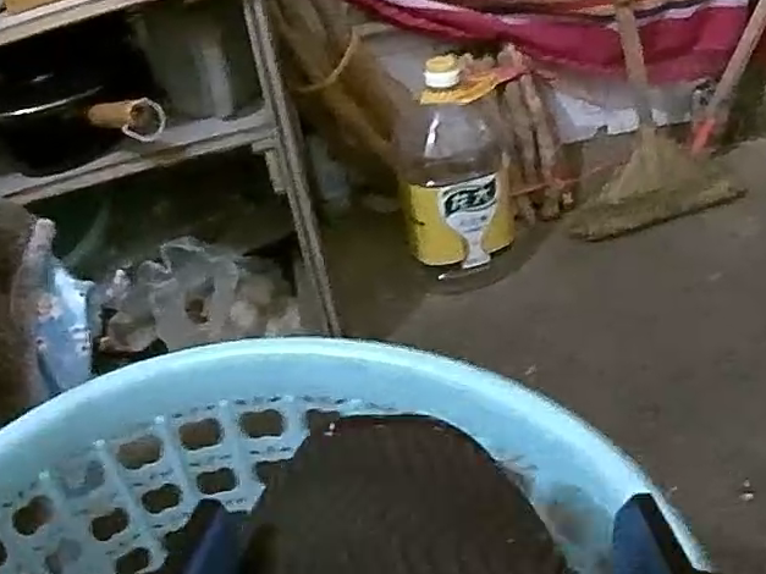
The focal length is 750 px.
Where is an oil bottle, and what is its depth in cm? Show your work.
Pixel: (455, 188)
Edges: (443, 57), (466, 286)
Size in pixels = √((466 - 443)² + (286 - 57)²) = 230 px
Real size ≈ 33.2 cm
Depth = focal length · real size / size in pixels = 750 · 33.2 / 230 = 108.3 cm
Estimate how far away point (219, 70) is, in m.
0.763
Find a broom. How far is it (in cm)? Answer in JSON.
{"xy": [659, 182], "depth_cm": 119.4}
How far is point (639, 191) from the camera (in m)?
1.195
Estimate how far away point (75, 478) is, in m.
0.241
